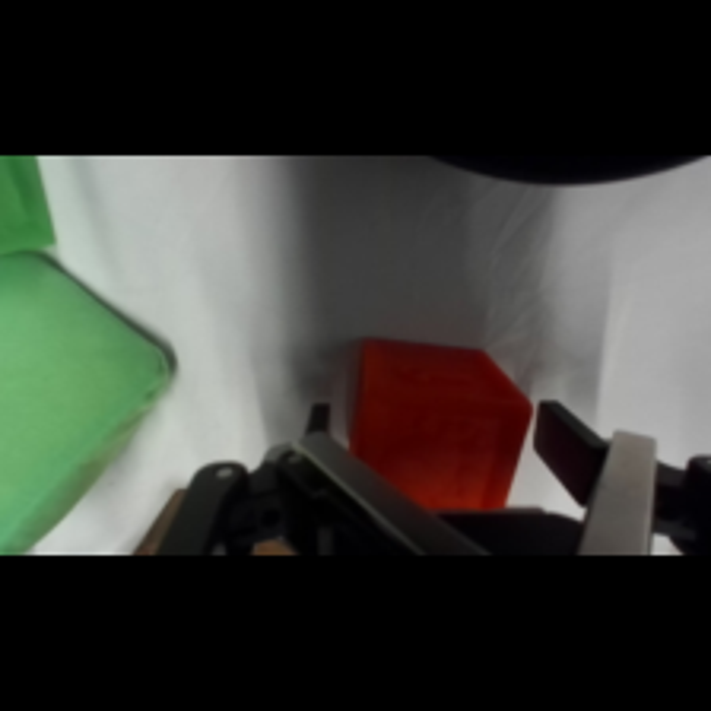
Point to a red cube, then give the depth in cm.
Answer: (433, 420), 13.2 cm
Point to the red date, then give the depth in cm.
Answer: I can't find the red date in this picture.
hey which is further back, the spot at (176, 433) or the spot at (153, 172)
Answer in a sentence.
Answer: Of the spot at (176, 433) and the spot at (153, 172), the camera is farther from the spot at (176, 433).
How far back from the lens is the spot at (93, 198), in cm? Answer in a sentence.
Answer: The distance between the camera and the spot at (93, 198) comes out to 15.0 cm.
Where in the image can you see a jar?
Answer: I can't tell, because I don't see any jar.
